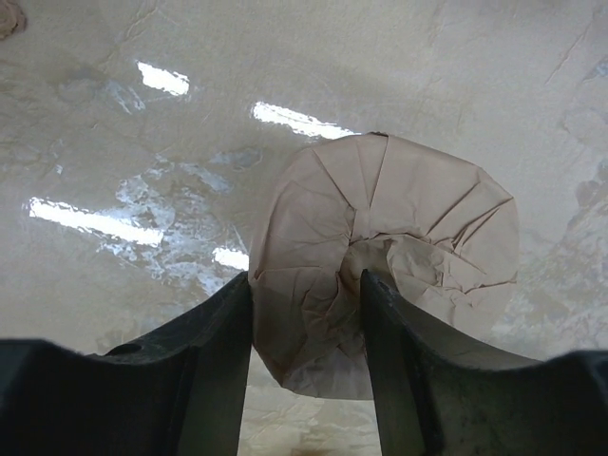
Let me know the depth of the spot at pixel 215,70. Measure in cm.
~21.6 cm
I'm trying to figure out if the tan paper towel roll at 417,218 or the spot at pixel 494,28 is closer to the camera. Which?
the tan paper towel roll at 417,218
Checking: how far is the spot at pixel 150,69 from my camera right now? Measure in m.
~0.212 m
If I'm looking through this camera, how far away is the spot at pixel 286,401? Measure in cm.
~27.3 cm
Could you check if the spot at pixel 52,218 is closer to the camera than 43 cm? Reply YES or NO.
YES
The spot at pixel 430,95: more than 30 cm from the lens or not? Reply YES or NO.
NO
